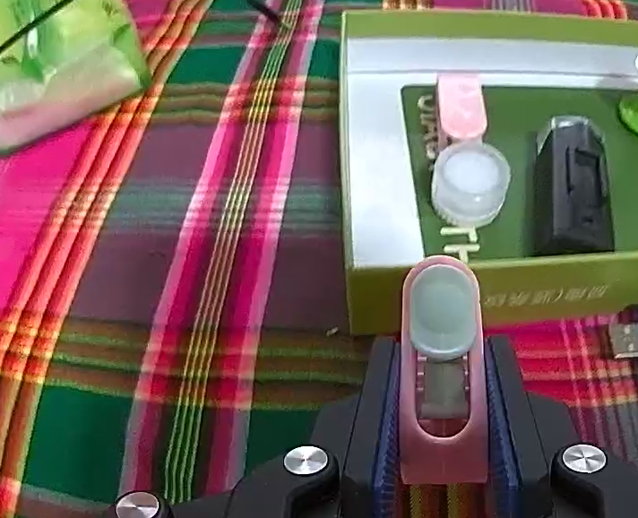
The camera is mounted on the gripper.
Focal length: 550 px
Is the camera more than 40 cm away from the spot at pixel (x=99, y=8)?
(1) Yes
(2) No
2
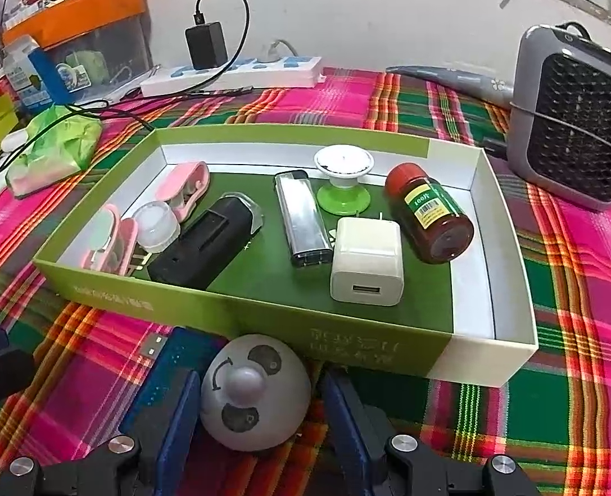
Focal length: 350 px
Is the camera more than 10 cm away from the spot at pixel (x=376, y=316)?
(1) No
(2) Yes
2
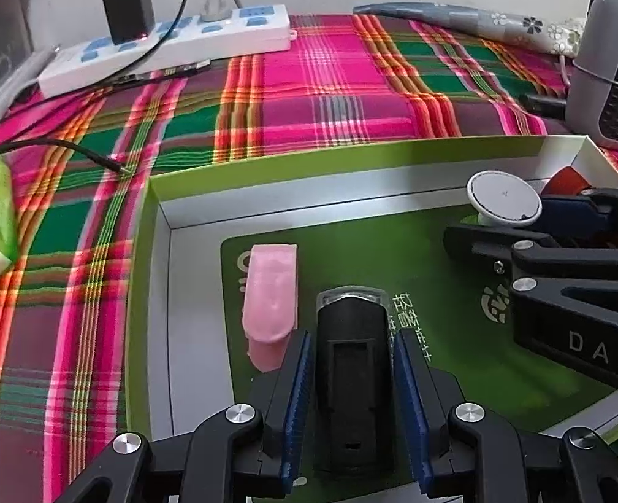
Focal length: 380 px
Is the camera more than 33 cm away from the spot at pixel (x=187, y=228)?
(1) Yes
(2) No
2
